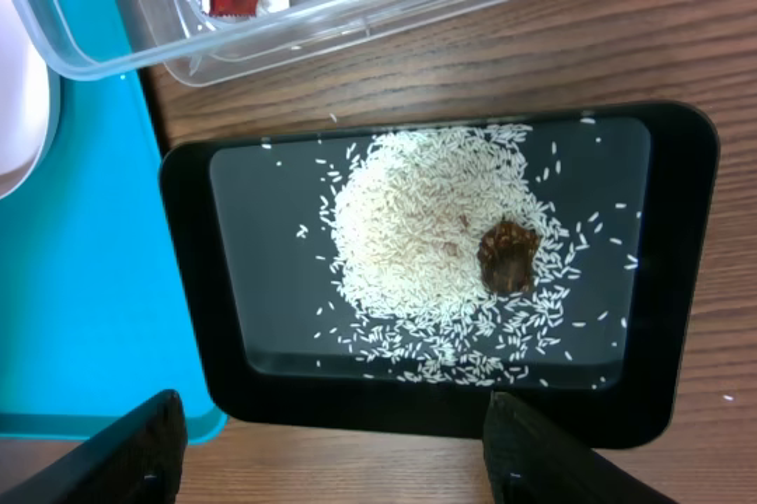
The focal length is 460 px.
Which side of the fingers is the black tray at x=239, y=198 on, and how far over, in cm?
Left by 6.1 centimeters
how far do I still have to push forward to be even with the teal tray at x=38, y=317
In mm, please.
238 millimeters
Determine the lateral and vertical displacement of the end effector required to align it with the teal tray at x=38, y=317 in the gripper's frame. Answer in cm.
Left by 24.1 centimeters and down by 13.1 centimeters
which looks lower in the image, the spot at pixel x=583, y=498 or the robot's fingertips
The spot at pixel x=583, y=498
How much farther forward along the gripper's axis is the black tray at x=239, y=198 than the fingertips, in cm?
20.5 centimeters
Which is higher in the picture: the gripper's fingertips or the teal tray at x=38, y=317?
The teal tray at x=38, y=317
